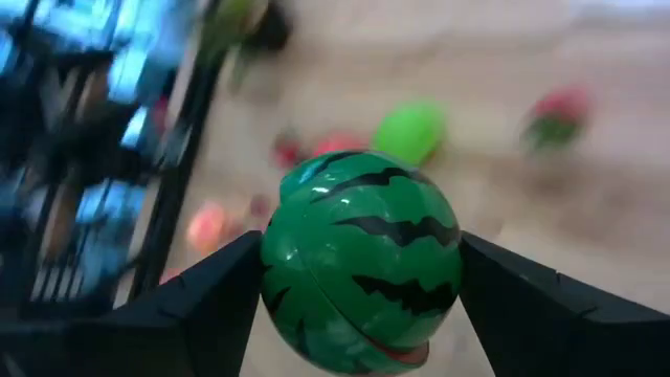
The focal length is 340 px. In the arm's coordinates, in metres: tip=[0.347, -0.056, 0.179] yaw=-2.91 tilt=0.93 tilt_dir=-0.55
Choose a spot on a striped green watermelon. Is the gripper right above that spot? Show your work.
Striped green watermelon: pixel (360, 274)
Spot straight below the gripper: (366, 245)
Error right in the picture: about 0.016 m
Error up in the picture: about -0.008 m
Picture right, in the arm's axes = (cos(yaw), sin(yaw)) = (cos(-2.91), sin(-2.91)) = (-0.973, -0.230)
Picture up, in the arm's axes = (-sin(yaw), cos(yaw)) = (0.230, -0.973)
Move = error right * picture right + error up * picture up = 0.016 * (-0.973, -0.230) + (-0.008) * (0.230, -0.973) = (-0.017, 0.004) m
Goal = tip + move = (0.347, -0.056) + (-0.017, 0.004) = (0.330, -0.052) m
Distance to move = sqrt((-0.017)^2 + 0.004^2) = 0.017 m
Lined up (within 0.02 m)? 0.017 < 0.02, so yes
